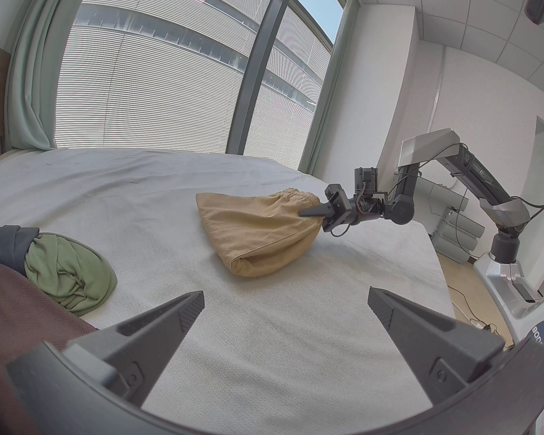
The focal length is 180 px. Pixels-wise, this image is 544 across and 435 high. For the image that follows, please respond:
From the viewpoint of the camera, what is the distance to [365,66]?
1455 mm

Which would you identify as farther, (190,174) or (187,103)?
(187,103)

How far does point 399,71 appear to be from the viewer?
126.5 centimetres

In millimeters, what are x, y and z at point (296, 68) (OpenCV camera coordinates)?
(236, -1513, 1416)

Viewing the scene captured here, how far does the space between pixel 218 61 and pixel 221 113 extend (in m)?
0.411

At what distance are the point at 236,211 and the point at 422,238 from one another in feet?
2.812

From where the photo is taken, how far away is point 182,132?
110.7cm

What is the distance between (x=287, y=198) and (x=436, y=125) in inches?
112.60

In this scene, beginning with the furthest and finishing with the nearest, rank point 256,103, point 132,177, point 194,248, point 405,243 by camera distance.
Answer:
point 256,103, point 405,243, point 132,177, point 194,248

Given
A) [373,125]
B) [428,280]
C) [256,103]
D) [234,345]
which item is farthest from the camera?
[373,125]

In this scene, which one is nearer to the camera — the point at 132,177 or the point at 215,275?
the point at 215,275

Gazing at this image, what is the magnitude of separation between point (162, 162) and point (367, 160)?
1.969 meters

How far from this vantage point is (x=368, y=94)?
1.555m

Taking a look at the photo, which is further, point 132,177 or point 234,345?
point 132,177

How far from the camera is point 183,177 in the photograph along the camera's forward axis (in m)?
0.585

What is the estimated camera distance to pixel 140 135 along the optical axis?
2.944 ft

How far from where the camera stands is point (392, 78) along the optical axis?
1341mm

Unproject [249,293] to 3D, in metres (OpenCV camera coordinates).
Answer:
(-0.033, 0.109, 0.242)

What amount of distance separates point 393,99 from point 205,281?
2314 mm

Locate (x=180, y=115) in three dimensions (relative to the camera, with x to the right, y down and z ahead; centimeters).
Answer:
(-64.8, -69.8, 103.1)

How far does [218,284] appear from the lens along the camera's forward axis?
240mm

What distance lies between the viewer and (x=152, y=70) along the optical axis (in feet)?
2.402

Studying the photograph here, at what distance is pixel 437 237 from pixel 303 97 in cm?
241.1
